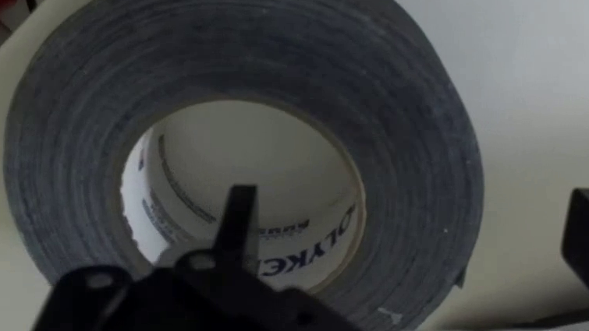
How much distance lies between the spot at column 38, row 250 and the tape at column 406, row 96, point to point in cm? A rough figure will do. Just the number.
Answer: 14
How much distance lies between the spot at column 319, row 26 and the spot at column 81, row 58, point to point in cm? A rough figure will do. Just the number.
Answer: 7
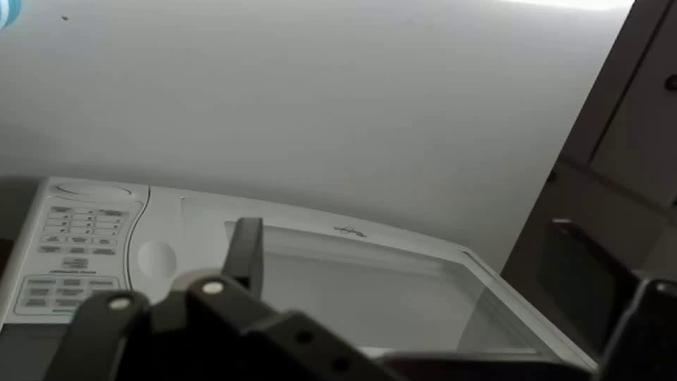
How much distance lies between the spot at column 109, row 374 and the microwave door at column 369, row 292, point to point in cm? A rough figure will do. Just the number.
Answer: 45
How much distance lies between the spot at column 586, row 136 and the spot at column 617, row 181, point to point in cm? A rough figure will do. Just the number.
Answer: 13
